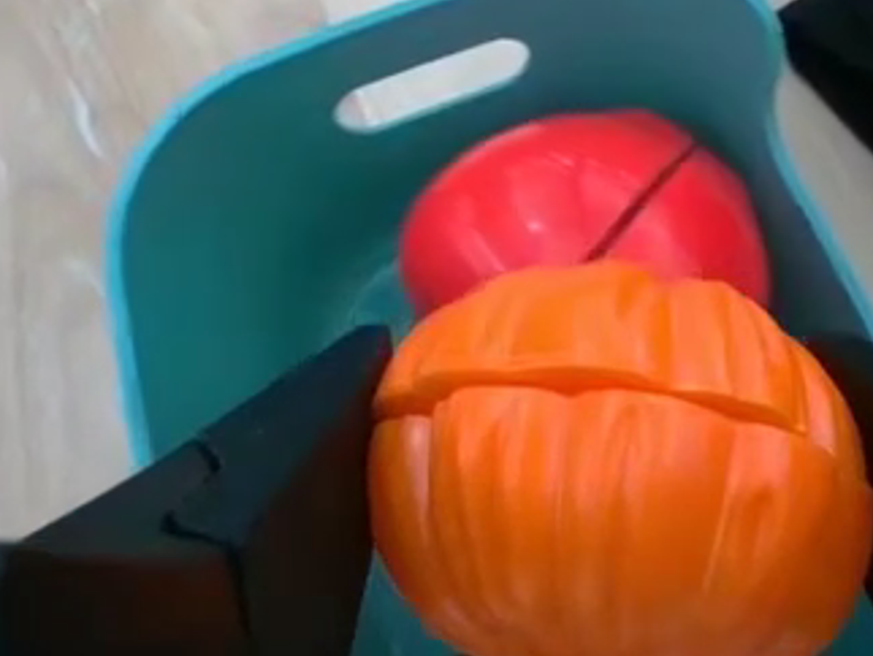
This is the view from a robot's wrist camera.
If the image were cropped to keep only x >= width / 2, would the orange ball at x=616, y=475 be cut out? no
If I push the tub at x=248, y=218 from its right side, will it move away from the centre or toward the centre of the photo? away from the centre
